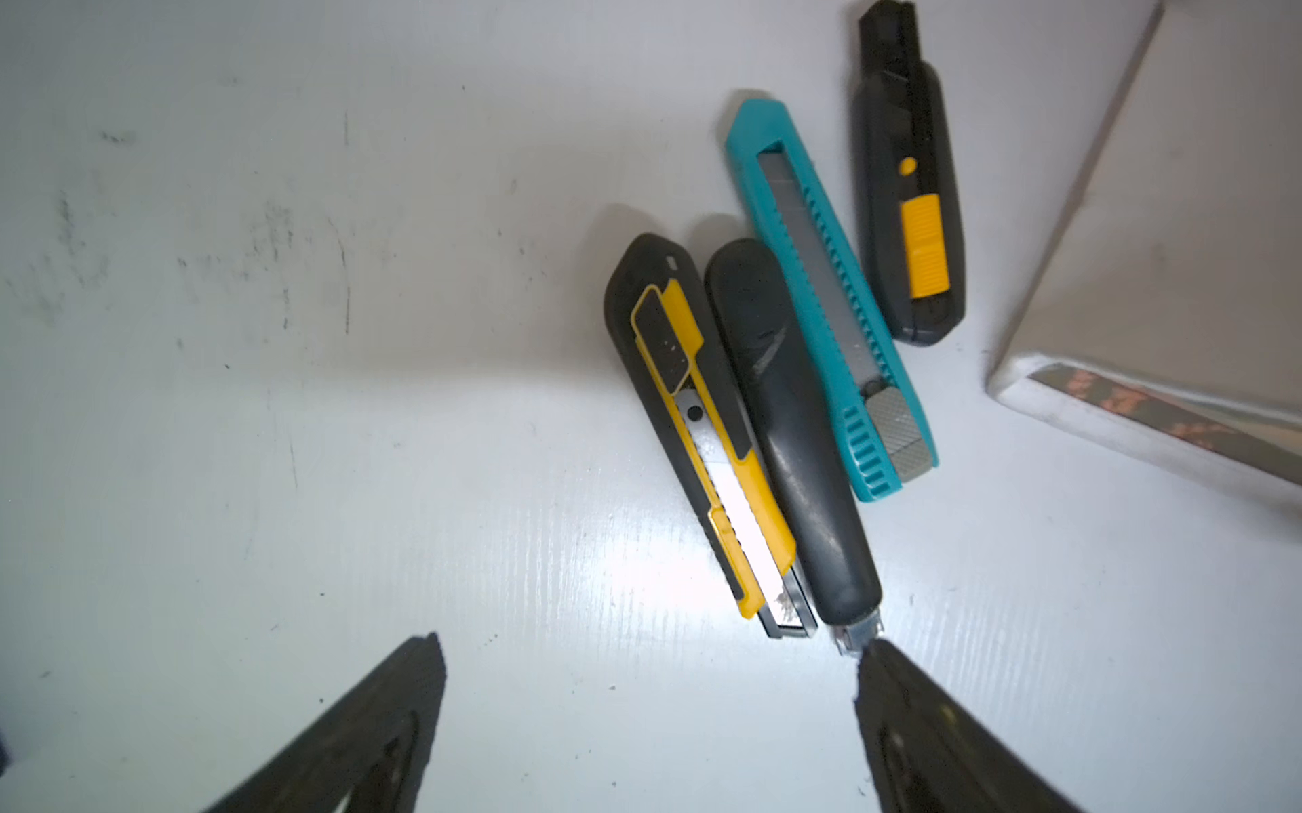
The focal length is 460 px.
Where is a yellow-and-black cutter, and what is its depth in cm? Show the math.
Pixel: (662, 328)
Edges: (632, 242), (773, 636)
Apparent span = √((773 − 632)² + (636 − 242)²) = 418 px
Physical span ≈ 14.9 cm
Depth = focal length × physical span / apparent span = 460 × 14.9 / 418 = 16.4 cm
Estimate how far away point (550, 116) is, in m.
0.161
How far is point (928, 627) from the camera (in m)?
0.196
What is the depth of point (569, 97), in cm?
16.0
